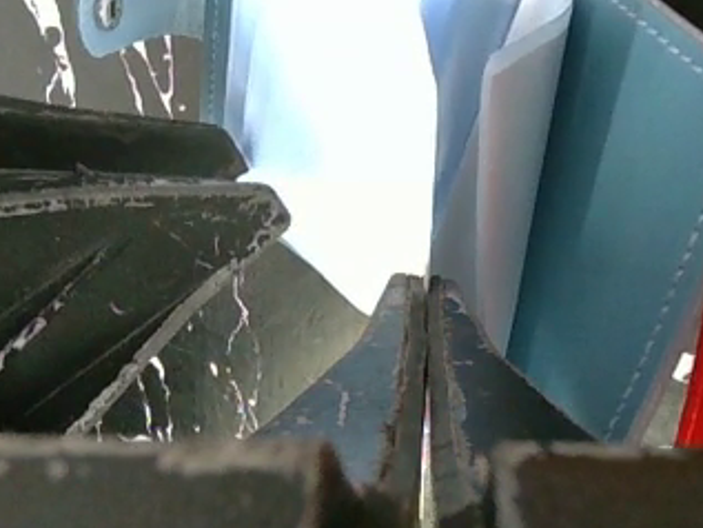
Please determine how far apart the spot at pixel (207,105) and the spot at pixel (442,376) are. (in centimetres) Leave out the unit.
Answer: 14.5
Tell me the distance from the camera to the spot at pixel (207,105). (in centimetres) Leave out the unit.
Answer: 22.7
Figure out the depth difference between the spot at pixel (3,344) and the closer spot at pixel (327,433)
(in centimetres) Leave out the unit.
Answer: 8.8
